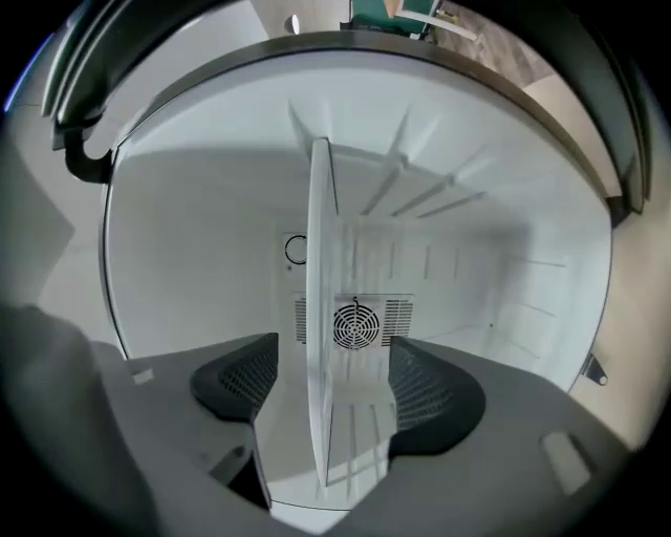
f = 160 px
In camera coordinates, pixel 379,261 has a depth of 25.1cm.
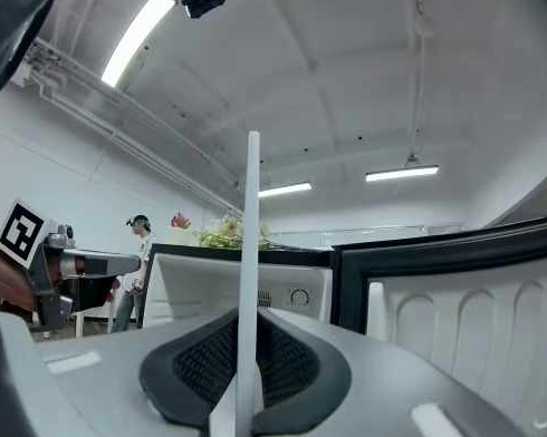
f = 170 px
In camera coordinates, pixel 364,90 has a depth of 221.7cm.
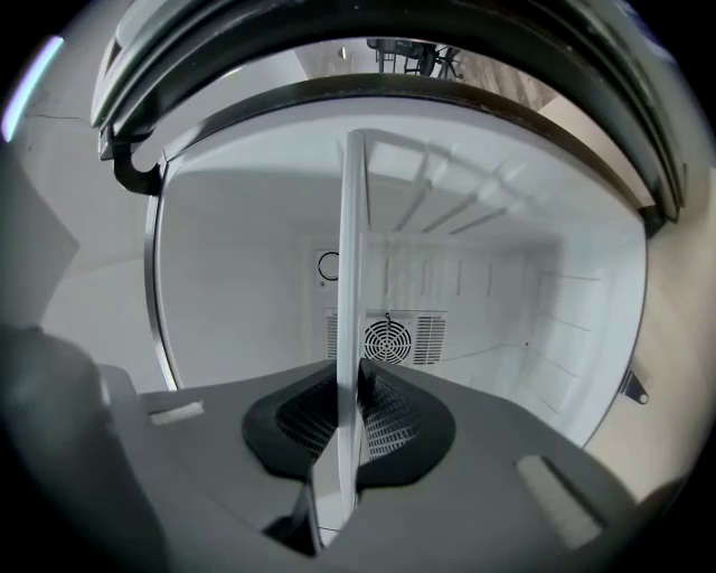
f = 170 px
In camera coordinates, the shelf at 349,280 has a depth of 8.8cm.
